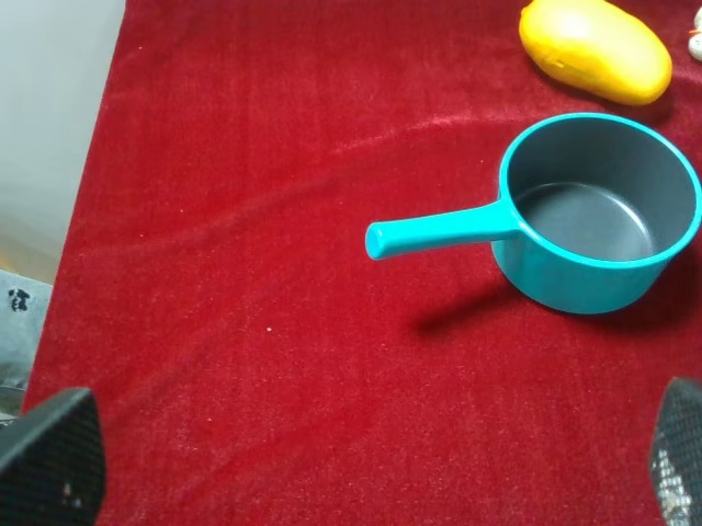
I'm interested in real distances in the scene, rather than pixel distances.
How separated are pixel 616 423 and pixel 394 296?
145 mm

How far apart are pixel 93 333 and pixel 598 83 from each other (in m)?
0.38

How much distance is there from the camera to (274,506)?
1.155 feet

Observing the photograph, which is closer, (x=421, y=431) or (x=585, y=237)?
(x=421, y=431)

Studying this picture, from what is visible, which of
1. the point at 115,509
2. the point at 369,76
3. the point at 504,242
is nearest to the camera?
the point at 115,509

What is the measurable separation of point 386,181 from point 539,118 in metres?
0.13

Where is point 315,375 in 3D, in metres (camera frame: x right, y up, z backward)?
(-0.021, -0.068, -0.389)

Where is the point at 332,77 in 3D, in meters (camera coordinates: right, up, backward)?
(-0.014, 0.142, -0.519)

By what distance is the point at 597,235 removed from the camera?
1.427ft

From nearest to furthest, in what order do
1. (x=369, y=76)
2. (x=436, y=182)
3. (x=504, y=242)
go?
(x=504, y=242), (x=436, y=182), (x=369, y=76)

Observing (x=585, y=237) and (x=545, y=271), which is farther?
(x=585, y=237)

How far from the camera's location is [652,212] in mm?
427

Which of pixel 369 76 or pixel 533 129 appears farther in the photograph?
pixel 369 76

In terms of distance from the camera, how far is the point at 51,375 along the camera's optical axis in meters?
0.39

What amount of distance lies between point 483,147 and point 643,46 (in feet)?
0.42

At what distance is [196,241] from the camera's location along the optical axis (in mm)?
439

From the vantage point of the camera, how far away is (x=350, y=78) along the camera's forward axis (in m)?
0.52

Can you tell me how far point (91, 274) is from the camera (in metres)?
0.43

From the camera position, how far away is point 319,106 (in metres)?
0.50

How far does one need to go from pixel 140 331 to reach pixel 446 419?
0.620ft

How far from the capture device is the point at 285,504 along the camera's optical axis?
352 mm

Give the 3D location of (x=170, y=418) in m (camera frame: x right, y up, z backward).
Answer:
(-0.101, -0.089, -0.377)

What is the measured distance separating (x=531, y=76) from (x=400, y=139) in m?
0.12
